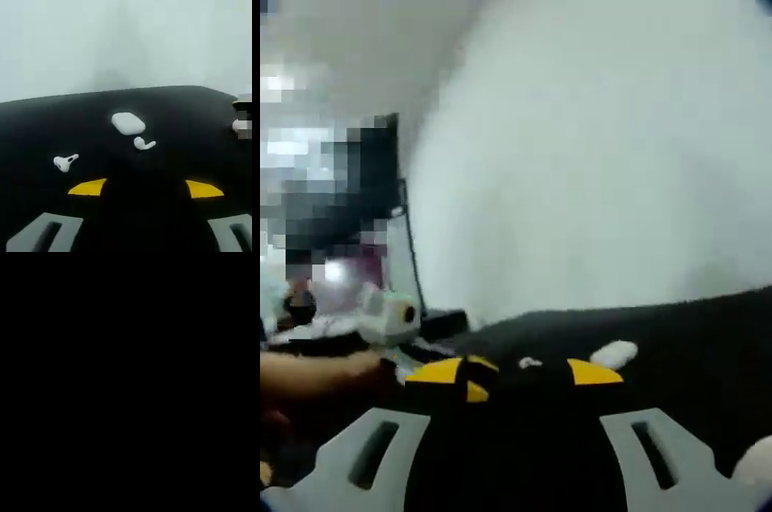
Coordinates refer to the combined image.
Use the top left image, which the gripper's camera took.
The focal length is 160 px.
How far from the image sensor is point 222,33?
0.593 metres

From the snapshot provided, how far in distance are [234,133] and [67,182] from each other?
307 millimetres

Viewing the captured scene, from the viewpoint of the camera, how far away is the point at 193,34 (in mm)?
584

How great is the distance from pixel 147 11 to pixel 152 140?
1.549 ft

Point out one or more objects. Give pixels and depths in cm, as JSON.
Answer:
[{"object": "closed white charging case", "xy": [128, 123], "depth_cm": 24.4}]

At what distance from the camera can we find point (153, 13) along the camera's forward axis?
1.478 ft

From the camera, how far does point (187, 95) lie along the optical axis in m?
0.528

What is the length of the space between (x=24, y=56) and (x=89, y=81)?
0.218 meters

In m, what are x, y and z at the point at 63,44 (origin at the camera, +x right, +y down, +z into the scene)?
(-0.182, -0.218, 0.365)

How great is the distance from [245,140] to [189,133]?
0.402 ft

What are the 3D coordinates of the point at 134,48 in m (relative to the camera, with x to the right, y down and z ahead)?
(0.025, -0.265, 0.490)

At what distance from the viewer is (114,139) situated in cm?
23.1

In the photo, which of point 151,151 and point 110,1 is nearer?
point 151,151

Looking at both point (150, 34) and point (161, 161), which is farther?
point (150, 34)

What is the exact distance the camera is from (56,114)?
0.297m

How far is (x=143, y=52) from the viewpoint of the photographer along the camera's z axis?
51.5 centimetres

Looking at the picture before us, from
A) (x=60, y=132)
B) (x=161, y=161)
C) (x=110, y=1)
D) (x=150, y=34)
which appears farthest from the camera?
(x=150, y=34)

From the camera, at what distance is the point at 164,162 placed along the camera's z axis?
188 millimetres
